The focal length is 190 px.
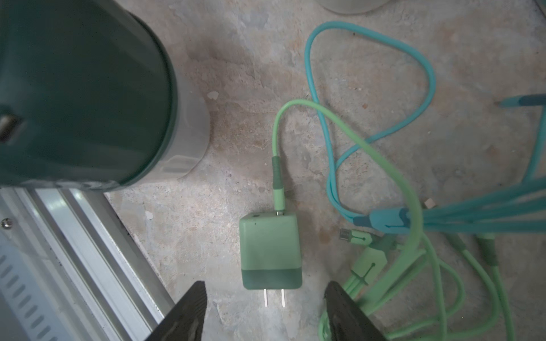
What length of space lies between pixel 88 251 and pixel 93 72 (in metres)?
0.181

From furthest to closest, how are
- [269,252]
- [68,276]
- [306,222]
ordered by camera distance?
[68,276] > [306,222] > [269,252]

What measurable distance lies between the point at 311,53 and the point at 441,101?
9.7 centimetres

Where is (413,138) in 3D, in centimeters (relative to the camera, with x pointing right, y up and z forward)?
(10.7, 2.8, 13.7)

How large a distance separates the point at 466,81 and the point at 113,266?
0.311 m

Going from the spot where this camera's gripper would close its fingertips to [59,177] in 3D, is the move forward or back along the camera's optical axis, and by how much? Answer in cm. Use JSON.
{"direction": "back", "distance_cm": 2.2}

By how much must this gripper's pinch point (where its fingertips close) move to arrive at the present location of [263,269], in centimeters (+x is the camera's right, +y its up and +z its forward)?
(-0.1, -0.5, 3.4)

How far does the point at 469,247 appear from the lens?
0.134 metres

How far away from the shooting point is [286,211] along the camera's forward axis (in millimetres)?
143

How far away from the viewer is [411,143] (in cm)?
13.7

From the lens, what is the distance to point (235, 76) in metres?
0.155

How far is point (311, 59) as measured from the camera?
0.146 meters

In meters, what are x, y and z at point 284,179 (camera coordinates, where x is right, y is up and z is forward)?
(0.016, 0.001, 0.151)

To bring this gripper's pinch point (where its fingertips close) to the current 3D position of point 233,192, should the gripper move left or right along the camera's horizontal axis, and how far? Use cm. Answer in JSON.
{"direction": "left", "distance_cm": 2.6}

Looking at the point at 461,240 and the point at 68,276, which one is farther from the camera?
the point at 68,276

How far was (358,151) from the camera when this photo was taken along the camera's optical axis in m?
0.143

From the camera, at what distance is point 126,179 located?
9.8cm

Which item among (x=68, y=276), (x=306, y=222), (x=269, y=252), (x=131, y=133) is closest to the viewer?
(x=131, y=133)

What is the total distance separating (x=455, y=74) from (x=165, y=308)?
0.281 m

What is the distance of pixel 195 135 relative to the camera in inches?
5.06

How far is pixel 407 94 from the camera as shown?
5.40 inches

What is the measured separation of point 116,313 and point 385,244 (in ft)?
0.770

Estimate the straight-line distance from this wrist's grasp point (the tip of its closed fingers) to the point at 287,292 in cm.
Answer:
6.9

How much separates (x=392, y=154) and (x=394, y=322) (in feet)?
0.379

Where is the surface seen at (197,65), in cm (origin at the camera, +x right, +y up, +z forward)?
(-5.6, 9.0, 15.9)

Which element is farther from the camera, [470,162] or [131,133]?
[470,162]
